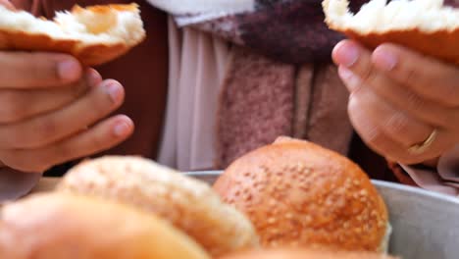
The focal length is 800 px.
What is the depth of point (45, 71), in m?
0.43
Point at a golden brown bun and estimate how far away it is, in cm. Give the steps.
Position in the image: (306, 198)
Endpoints: (224, 173), (386, 224)
Span in the image = sqrt((386 - 224)**2 + (224 - 173)**2) = 170 px
True span ~ 8.3 cm
Depth = focal length * true span / span in the image = 800 * 8.3 / 170 = 39.1 cm
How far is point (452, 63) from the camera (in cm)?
42.7
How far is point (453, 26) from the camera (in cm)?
39.7
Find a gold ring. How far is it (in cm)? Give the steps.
Position in the image: (424, 144)
Endpoints: (410, 152), (437, 132)
Span in the image = sqrt((437 - 410)**2 + (152 - 132)**2) = 34 px
True span ~ 2.0 cm
Depth = focal length * true span / span in the image = 800 * 2.0 / 34 = 47.1 cm
